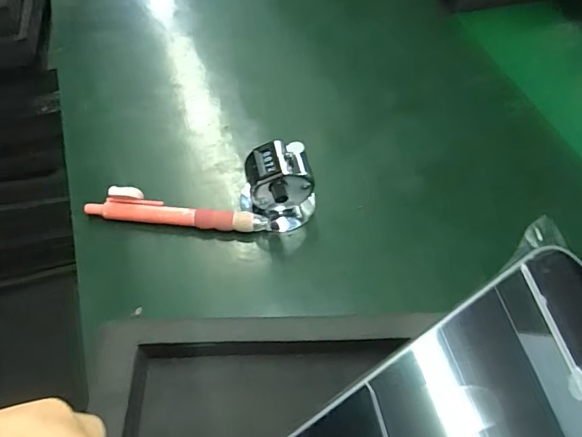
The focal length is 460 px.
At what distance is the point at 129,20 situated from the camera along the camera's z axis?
18.45 inches

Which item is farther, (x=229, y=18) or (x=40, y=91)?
(x=40, y=91)

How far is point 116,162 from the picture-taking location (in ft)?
1.185

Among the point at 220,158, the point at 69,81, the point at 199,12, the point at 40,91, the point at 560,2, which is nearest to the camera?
the point at 220,158

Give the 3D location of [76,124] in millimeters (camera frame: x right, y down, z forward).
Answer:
(-176, -77, 381)

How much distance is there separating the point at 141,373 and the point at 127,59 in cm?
31.3

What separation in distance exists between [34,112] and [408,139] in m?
0.537

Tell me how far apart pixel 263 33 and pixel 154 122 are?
0.162 meters

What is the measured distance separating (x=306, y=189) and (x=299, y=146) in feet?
0.105

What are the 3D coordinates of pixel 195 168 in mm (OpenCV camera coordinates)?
(-74, -39, 361)

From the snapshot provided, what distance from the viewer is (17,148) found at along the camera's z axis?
2.301 ft

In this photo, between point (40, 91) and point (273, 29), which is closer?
point (273, 29)

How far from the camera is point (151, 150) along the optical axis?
369 mm

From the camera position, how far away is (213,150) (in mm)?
369

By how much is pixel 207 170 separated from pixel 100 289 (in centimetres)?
11.7

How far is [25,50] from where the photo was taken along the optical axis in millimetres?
566

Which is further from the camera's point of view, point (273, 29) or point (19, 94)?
point (19, 94)

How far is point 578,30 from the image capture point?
1.973 ft

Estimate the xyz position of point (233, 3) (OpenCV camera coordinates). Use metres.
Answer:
(-0.061, -0.227, 0.492)

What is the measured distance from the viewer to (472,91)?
1.379ft

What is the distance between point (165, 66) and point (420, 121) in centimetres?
23.5

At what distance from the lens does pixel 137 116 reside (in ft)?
1.283

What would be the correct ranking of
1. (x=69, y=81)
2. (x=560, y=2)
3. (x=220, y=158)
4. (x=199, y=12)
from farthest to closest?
1. (x=560, y=2)
2. (x=199, y=12)
3. (x=69, y=81)
4. (x=220, y=158)
